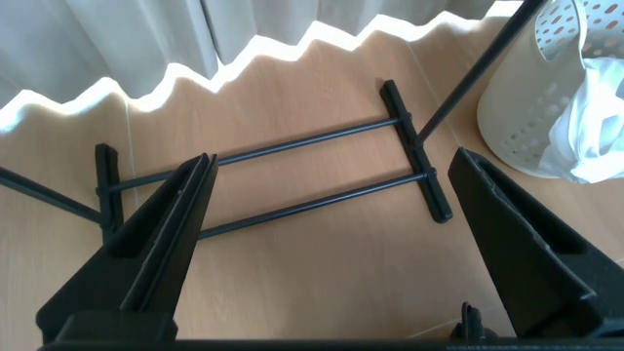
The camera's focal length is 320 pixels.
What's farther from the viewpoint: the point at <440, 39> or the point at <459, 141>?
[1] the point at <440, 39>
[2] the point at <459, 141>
[1] the point at <440, 39>
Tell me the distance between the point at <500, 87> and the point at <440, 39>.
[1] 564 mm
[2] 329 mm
[2] 329 mm
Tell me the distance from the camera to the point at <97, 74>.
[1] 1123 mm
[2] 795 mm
[2] 795 mm
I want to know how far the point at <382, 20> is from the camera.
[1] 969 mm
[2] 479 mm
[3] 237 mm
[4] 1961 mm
[1] 969 mm
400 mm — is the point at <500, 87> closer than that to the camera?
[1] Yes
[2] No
[2] No
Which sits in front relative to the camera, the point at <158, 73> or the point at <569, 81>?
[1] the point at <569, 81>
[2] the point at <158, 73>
[1] the point at <569, 81>
